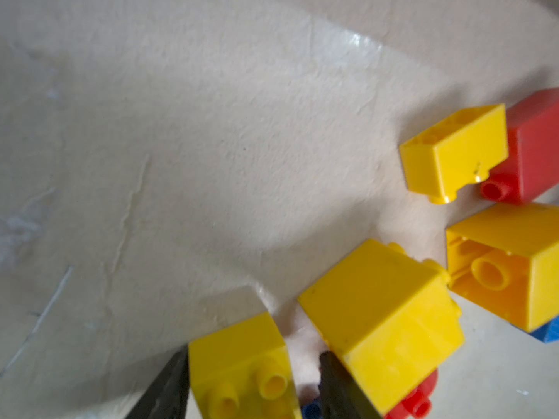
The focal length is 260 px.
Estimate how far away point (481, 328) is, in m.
0.142
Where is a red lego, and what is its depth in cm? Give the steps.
Position in the image: (548, 121)
Opposite edges: (533, 199), (538, 91)
Span in the image = √((538 − 533)² + (199 − 91)²) = 108 px
Physical span ≈ 4.2 cm
Distance from the camera = focal length × physical span / span in the image = 260 × 4.2 / 108 = 10.1 cm
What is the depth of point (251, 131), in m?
0.083
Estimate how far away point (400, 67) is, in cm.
9.2
